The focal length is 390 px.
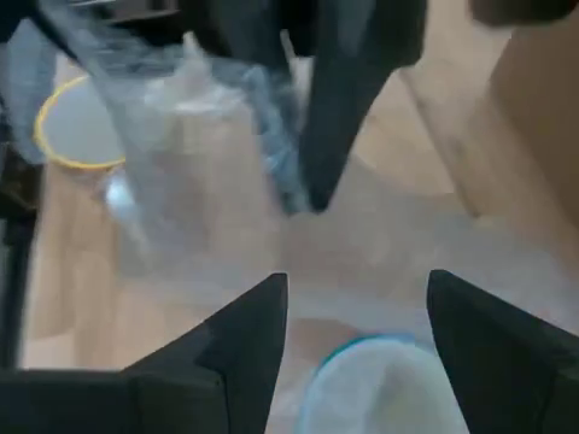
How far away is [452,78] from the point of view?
0.422 m

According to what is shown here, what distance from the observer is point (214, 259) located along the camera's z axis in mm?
314

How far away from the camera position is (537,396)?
0.191ft

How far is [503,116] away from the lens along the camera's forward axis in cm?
39.2

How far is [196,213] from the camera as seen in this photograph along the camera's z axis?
33.6 centimetres

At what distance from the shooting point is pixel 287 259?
312 millimetres

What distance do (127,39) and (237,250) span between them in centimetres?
19.1

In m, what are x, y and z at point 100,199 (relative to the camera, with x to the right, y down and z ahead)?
(-0.122, -0.011, 0.263)

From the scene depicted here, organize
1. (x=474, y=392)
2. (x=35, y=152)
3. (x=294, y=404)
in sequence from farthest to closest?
(x=35, y=152) > (x=294, y=404) > (x=474, y=392)

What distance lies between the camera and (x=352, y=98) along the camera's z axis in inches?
3.71

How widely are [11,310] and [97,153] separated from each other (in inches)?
5.83

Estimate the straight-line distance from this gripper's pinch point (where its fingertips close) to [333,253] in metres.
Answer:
0.207

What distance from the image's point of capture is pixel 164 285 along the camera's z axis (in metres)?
0.305

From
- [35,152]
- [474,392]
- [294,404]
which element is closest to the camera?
[474,392]

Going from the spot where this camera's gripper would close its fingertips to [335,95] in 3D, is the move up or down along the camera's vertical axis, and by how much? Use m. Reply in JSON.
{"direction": "up", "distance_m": 0.047}

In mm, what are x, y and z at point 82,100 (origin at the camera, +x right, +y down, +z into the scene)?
(-136, -77, 268)

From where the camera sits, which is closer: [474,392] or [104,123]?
[474,392]

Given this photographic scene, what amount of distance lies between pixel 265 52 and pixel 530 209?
1.078 ft

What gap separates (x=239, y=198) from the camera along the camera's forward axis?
34.3cm

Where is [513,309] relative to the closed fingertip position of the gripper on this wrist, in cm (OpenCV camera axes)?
(2.7, 0.0, -3.1)

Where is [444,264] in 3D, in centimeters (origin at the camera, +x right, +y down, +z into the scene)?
(12.5, 3.8, 30.7)

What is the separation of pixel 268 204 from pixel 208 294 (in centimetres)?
9.1

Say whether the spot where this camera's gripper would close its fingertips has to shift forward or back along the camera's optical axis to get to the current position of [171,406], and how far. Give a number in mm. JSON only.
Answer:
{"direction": "back", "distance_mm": 66}

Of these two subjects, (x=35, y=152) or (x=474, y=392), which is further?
(x=35, y=152)

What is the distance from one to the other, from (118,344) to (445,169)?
12.11 inches

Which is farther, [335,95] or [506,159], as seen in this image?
[506,159]

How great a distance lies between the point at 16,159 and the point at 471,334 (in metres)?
0.364
